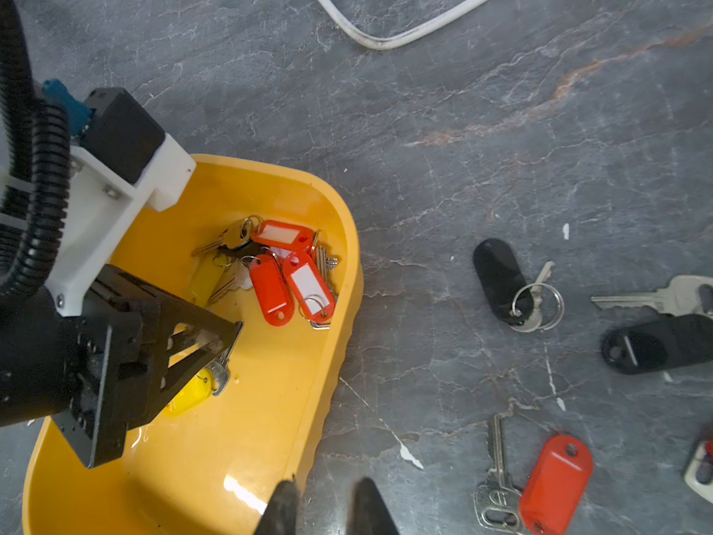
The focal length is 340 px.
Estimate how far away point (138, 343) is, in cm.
14.5
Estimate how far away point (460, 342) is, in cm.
20.5
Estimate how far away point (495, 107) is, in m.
0.226
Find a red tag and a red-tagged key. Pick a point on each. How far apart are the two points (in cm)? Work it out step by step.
Red tag: pixel (272, 290), depth ≈ 23.9 cm
Red-tagged key: pixel (562, 472), depth ≈ 17.4 cm
Gap across the image ≈ 17.9 cm
Depth gap = 23.9 − 17.4 = 6.5 cm
Distance = √(gap across the image² + depth gap²) = √(17.9² + 6.5²) = 19.0 cm
